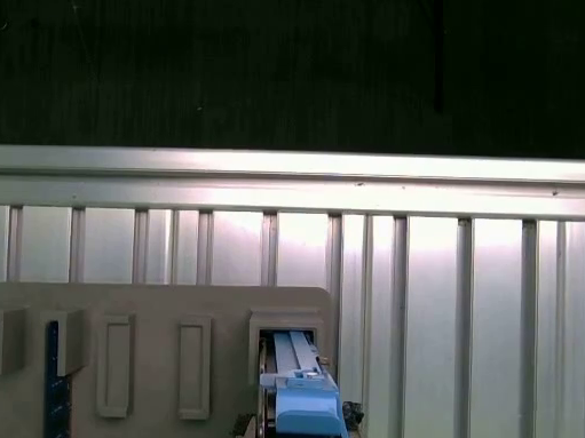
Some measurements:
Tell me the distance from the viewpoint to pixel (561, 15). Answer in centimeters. 115.4
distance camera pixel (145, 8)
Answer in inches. 43.4
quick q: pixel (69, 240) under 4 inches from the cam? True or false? False.
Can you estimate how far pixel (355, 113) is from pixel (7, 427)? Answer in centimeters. 98.3
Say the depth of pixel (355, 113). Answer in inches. 43.5
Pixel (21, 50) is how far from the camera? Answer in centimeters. 108.4
